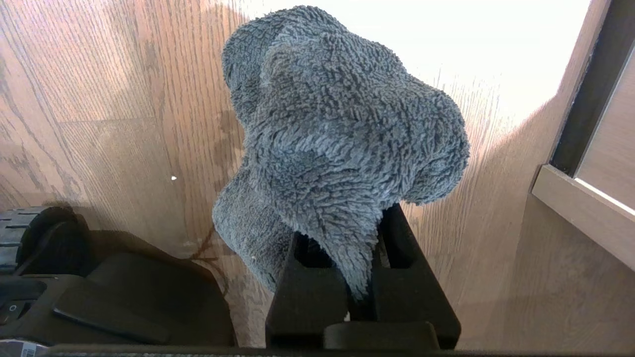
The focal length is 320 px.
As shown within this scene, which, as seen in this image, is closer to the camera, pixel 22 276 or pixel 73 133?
pixel 22 276

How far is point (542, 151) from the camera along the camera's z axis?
0.522m

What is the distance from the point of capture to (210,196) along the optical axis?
500 mm

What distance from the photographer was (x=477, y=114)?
0.488 metres

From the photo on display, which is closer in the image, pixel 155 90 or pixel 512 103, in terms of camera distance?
pixel 155 90

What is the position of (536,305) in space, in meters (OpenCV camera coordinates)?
(0.507, 0.298, 0.718)

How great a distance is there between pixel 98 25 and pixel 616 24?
0.658 meters

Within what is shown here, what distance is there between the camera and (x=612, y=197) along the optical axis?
42.6 centimetres

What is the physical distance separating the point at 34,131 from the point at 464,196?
0.654m

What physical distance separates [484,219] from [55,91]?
690 millimetres

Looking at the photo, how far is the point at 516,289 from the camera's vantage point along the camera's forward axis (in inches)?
26.99

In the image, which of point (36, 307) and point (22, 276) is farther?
point (22, 276)

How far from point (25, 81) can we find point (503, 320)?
3.204 ft

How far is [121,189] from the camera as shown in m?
0.475

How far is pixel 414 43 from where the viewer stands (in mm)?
436

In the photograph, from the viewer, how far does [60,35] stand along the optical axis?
0.376 meters

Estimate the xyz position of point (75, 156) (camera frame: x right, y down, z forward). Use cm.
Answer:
(-33.6, -2.7, 44.4)
